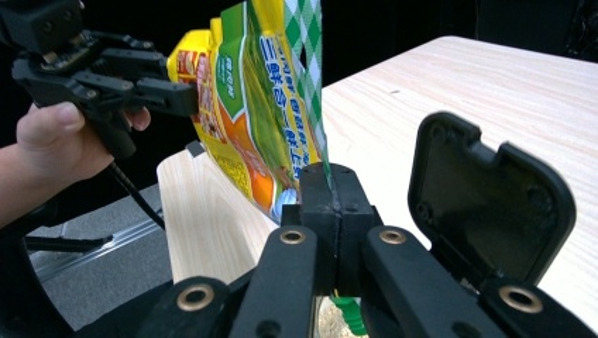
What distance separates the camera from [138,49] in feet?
0.83

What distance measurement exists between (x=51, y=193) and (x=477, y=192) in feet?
1.25

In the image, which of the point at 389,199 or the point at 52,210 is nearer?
the point at 389,199

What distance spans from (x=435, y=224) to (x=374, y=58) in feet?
4.80

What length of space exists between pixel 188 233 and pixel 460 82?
437 millimetres

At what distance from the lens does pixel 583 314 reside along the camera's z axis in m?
0.20

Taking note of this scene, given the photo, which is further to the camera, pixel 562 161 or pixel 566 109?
pixel 566 109

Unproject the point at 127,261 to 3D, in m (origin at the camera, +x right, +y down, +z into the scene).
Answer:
(-0.661, 0.359, 1.179)

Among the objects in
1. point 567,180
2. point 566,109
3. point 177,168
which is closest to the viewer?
point 567,180

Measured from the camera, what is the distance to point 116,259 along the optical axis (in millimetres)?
1200

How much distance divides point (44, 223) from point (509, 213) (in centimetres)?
46.8

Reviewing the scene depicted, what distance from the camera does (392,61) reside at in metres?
0.57

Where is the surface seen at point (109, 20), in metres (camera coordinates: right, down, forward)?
(-0.586, -0.460, 0.942)

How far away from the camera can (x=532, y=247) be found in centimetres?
11.1

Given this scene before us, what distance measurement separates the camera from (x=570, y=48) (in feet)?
4.26

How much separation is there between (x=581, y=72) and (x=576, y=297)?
1.147ft

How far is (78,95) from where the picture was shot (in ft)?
0.68

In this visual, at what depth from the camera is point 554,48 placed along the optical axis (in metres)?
1.24

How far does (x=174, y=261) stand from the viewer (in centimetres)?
32.5

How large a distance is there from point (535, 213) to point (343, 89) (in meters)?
0.45

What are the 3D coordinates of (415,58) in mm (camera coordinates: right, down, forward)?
(213, -201, 556)

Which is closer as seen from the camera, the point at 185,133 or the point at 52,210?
the point at 52,210

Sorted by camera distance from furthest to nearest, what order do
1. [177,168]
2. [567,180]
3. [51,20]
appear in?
[177,168] > [567,180] > [51,20]
